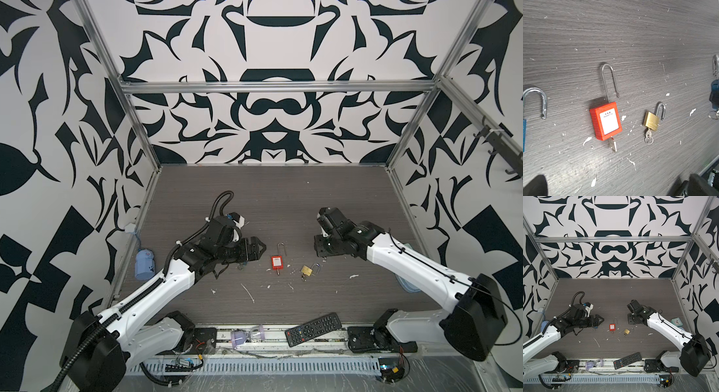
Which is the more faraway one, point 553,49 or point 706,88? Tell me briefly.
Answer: Of point 553,49 and point 706,88, the one farther from the camera is point 706,88.
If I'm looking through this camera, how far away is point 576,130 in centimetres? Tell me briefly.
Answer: The camera sees point 576,130 at a depth of 22.6 cm.
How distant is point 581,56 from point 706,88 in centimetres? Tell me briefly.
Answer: Between point 706,88 and point 581,56, the distance is 40.1 cm.
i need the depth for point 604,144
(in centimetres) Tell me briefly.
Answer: The distance between the lens and point 604,144 is 25.4 cm.
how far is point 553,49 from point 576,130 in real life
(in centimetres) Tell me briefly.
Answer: From point 576,130 to point 553,49 it is 11.1 cm.
